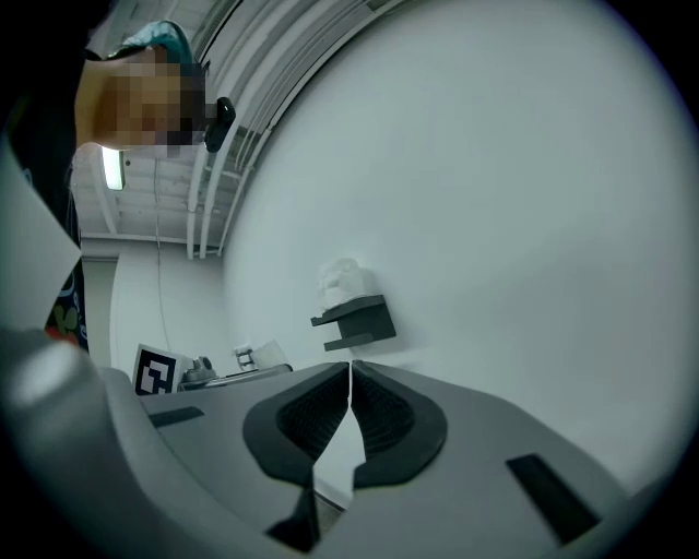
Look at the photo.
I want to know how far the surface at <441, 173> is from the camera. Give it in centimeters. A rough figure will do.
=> The surface at <441, 173> sits about 28 centimeters away.
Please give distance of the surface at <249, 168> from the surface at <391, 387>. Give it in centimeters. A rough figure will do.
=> It comes to 174 centimeters.
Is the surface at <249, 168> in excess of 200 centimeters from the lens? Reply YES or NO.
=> NO
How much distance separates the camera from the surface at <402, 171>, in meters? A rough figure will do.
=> Depth: 0.34 meters.
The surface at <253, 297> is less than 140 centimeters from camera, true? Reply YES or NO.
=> YES
